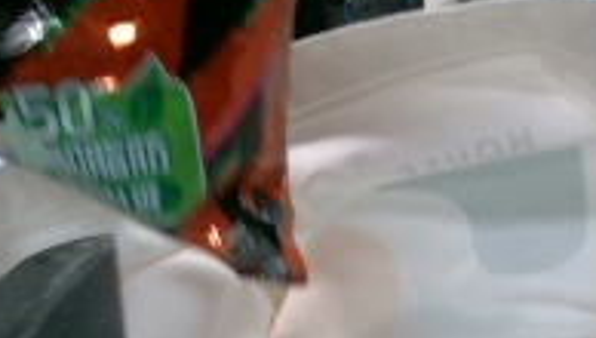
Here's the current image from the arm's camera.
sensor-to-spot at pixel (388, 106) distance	10.4 inches
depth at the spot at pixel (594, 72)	8.3 inches
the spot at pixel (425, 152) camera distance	10.2 inches
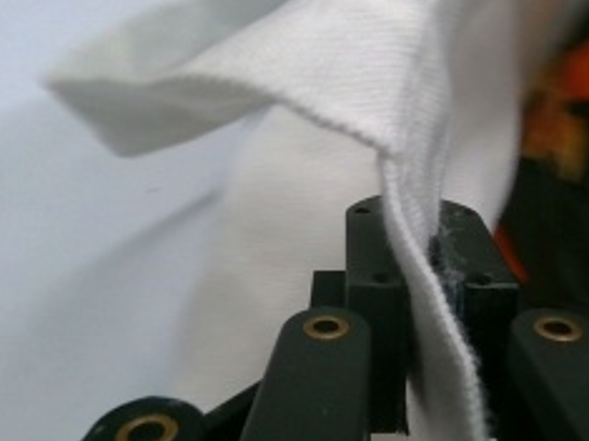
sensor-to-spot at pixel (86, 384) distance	7.5 inches
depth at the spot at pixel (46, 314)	8.0 inches
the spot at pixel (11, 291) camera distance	8.0 inches
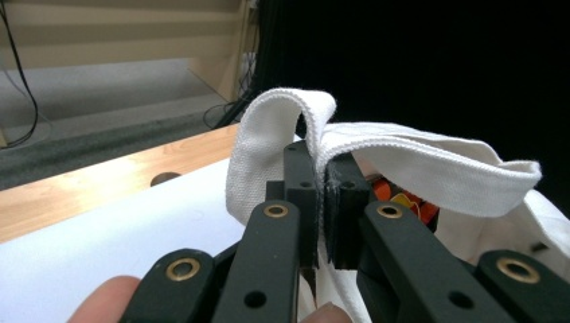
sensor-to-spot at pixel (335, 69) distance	49.2 inches
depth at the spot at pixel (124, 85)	72.7 inches
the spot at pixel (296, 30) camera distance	53.8 inches
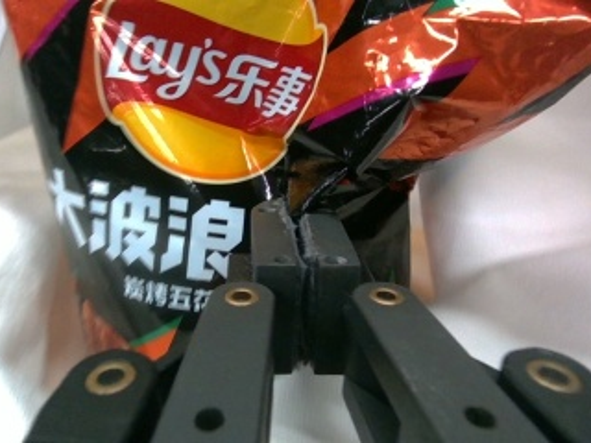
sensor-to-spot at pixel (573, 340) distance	7.8 inches
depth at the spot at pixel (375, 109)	3.8 inches
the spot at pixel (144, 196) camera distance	4.4 inches
